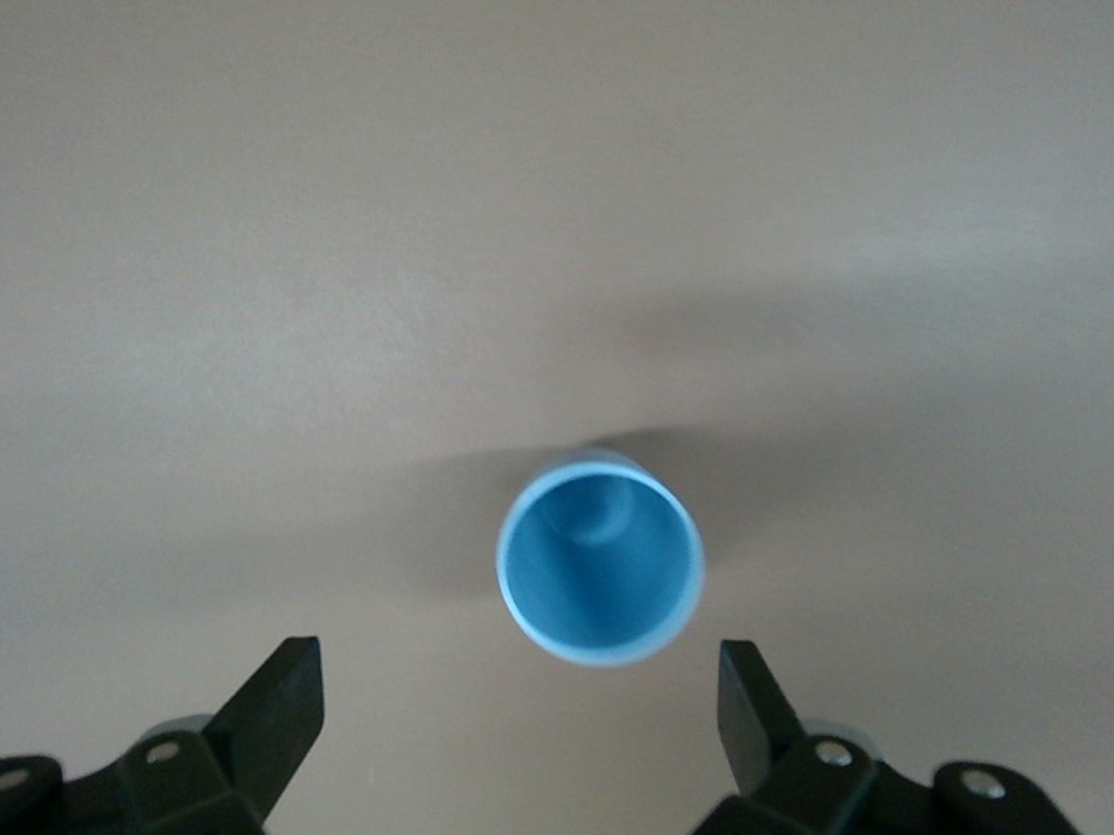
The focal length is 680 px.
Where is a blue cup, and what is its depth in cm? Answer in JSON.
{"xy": [601, 552], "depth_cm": 34.6}
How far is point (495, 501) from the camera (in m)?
0.353
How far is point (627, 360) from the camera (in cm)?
34.4
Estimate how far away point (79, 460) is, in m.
0.345
